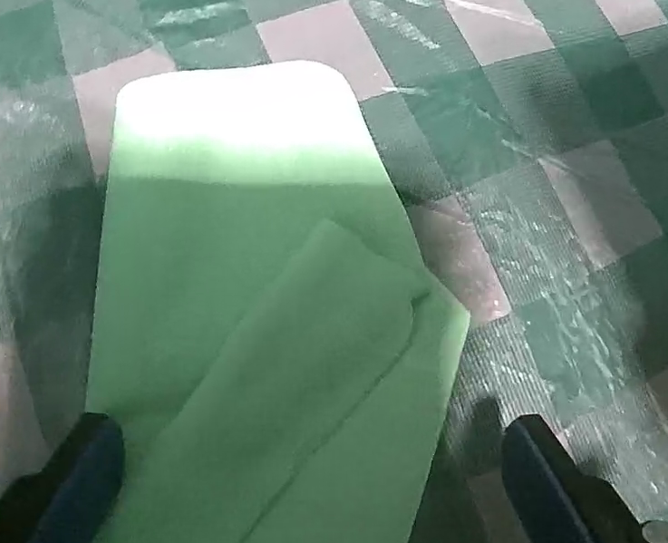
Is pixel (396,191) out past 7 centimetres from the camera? Yes.
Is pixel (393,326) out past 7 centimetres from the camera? Yes.
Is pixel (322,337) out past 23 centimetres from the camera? No.
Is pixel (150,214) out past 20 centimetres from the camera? No.
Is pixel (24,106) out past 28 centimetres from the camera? No.
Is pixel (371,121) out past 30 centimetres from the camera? No.
